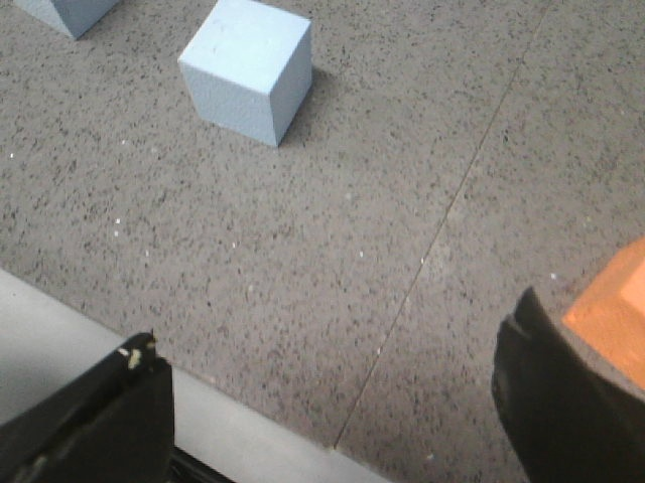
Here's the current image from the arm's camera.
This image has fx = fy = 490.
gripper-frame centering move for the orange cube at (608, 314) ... 142 mm right / 58 mm down
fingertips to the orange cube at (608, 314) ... 198 mm
